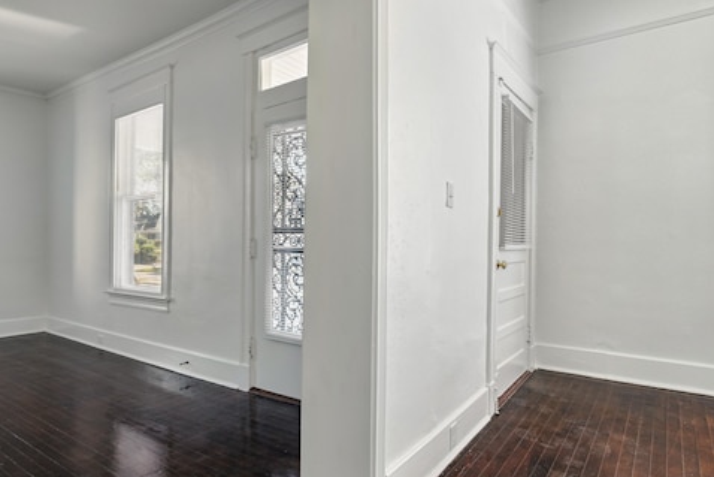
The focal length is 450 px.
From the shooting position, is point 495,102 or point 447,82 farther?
point 495,102

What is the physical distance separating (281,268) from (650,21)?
342cm

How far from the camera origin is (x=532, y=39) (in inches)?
158

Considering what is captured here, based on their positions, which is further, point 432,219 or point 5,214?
point 5,214

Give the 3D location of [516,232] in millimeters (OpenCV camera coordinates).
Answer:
(1252, -44, 3702)

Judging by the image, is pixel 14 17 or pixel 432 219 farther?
pixel 14 17

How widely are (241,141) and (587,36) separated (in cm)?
300

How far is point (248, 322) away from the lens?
3435 mm

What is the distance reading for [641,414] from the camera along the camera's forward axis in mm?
3086

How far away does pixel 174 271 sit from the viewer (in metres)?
3.98

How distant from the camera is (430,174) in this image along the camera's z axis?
2271 mm

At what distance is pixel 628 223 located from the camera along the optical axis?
3.78 meters

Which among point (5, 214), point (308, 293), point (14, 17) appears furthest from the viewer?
point (5, 214)

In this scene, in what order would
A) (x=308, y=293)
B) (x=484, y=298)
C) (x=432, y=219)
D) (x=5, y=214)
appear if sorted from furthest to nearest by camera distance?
(x=5, y=214) > (x=484, y=298) > (x=432, y=219) > (x=308, y=293)

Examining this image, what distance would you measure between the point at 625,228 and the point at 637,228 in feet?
0.26

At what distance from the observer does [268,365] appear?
3352 mm

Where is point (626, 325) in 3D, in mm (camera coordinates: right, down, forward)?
(2140, 697, 3775)

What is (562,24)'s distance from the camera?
4.06 m

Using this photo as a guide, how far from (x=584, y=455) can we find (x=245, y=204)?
8.85 feet

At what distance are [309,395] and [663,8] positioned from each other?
3922 mm

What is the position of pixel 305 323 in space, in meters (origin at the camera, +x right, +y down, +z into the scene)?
(-0.22, 0.36, 1.90)

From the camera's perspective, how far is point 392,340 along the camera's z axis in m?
1.89

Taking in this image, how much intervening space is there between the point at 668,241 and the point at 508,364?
154cm
